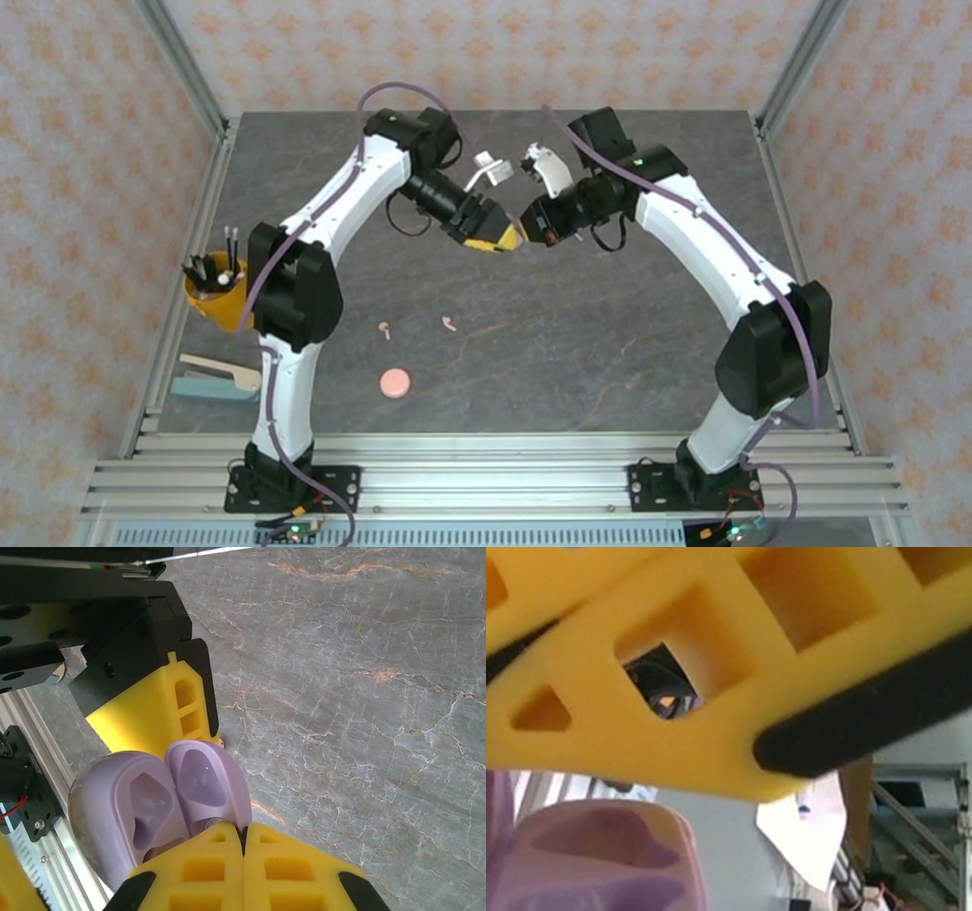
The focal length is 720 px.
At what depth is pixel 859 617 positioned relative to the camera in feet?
0.211

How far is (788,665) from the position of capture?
63mm

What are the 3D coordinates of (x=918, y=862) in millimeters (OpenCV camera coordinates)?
(884, 635, 3693)

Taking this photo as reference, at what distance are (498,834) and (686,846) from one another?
2.1 cm

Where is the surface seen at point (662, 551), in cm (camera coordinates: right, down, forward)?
(-0.6, -1.6, 6.3)

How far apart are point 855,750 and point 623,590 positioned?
0.025m

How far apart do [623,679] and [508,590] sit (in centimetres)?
1.4

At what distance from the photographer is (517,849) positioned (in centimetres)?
7.7

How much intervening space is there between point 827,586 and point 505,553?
30mm

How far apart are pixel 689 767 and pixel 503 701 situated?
19 mm

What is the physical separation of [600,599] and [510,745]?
0.055 ft

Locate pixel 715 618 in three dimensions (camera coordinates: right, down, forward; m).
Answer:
(-0.001, -0.010, 0.066)

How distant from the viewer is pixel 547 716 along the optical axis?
0.070 meters

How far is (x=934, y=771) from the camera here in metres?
3.488

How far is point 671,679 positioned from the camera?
509mm

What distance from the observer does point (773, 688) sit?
64 millimetres

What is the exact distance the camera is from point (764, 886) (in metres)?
0.814

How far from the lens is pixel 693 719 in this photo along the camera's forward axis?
0.213 ft
